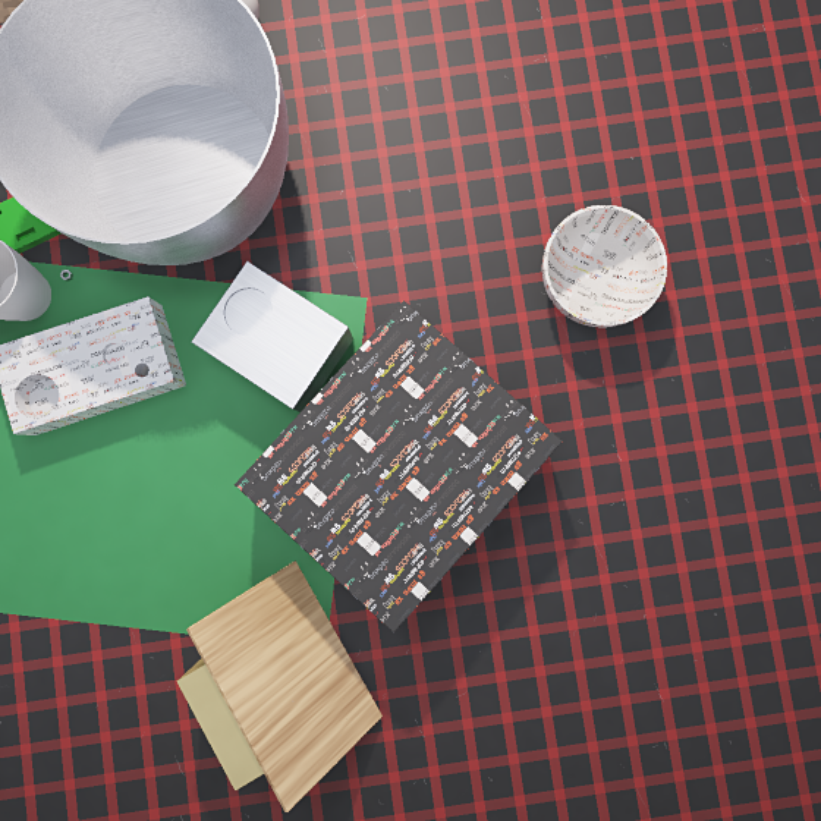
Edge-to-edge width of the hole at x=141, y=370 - 1.4 cm
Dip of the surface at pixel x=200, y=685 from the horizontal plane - 0 deg
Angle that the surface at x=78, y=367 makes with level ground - 0 deg
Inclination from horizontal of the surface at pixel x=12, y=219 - 0 deg
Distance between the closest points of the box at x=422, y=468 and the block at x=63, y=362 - 11.5 cm
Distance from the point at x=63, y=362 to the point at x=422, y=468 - 35.2 cm
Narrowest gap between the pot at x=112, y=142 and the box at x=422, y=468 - 14.7 cm
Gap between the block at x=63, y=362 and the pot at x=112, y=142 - 3.0 cm
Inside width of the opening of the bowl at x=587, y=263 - 10.7 cm
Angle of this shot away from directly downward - 5 deg
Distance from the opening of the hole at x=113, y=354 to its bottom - 0.6 cm
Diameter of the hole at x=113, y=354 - 2.2 cm
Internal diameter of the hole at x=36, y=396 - 4.2 cm
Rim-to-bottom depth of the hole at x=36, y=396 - 2.3 cm
